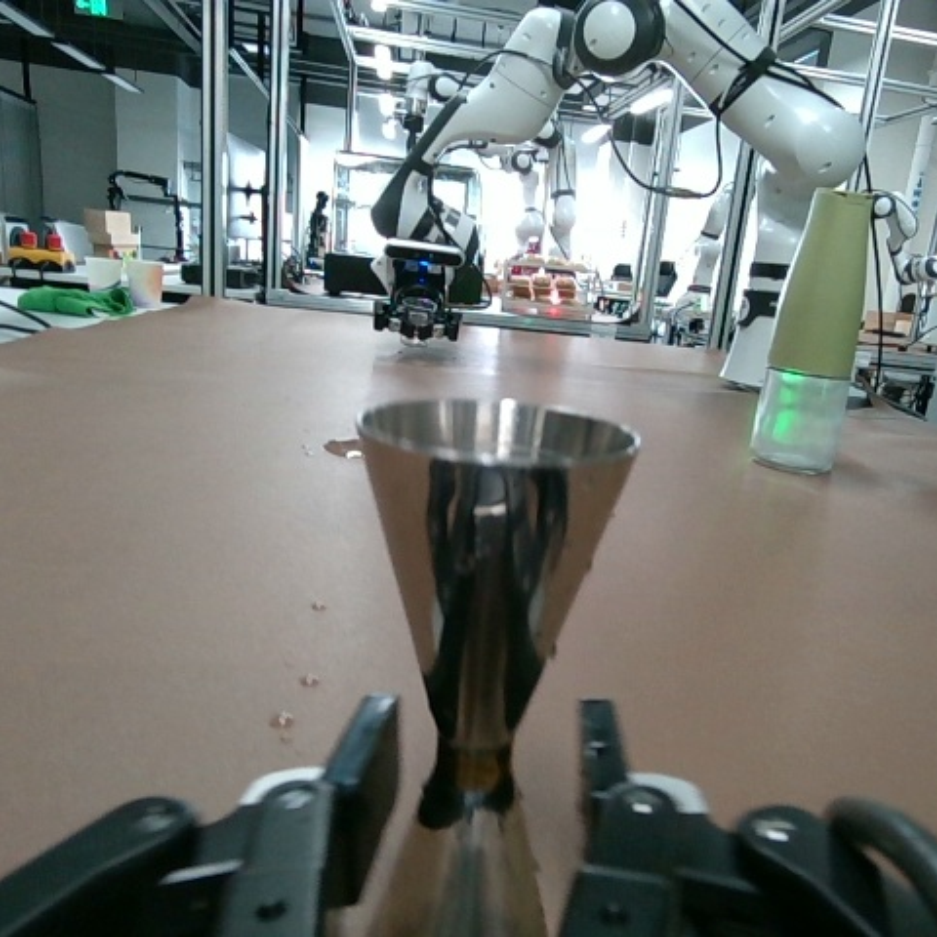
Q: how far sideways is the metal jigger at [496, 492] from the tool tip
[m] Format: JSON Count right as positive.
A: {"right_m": 0.005}
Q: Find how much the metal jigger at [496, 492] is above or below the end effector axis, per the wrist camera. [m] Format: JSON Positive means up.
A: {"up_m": 0.064}
